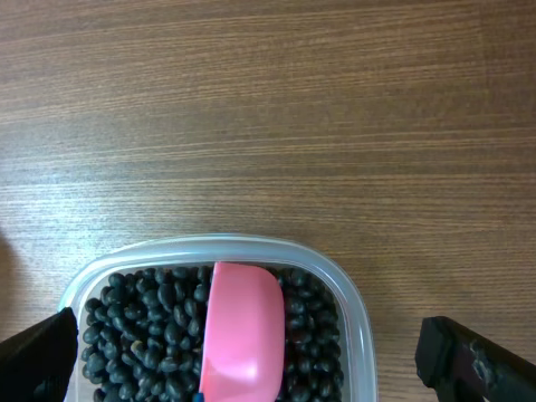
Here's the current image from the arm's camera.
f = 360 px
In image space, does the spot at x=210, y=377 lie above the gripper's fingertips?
No.
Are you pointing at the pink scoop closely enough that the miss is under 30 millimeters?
No.
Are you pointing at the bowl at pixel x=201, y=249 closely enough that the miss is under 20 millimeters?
No.
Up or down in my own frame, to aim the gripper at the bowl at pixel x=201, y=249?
down
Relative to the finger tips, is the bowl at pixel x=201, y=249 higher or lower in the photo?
Higher.
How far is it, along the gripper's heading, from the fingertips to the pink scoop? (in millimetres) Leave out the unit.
40
